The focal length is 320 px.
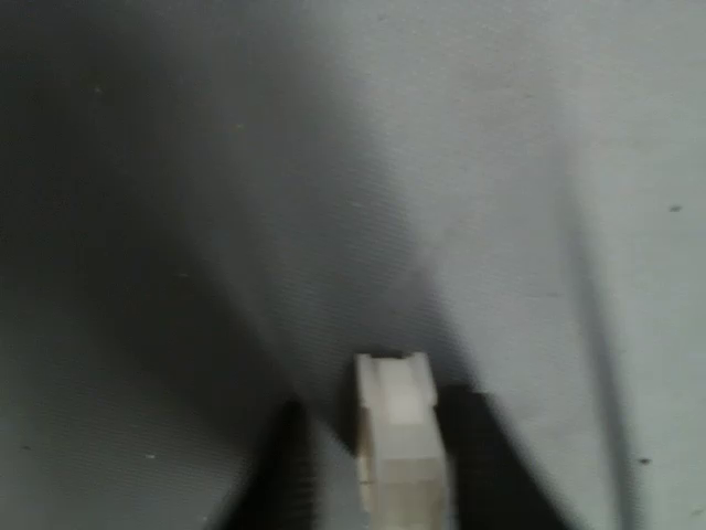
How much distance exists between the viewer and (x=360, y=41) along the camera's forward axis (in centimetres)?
9.6

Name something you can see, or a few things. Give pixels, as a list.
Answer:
- white terminal [399,436]
